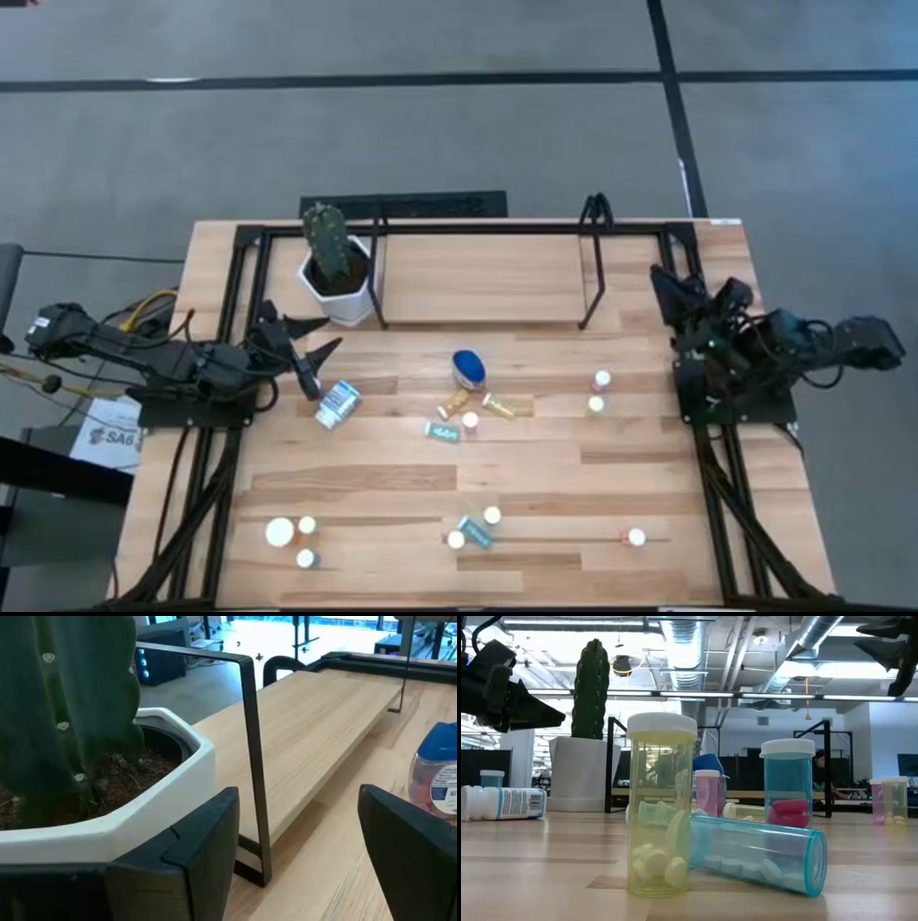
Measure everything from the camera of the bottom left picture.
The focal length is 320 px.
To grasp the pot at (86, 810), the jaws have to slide left.
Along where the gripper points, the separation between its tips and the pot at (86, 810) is 36 millimetres.
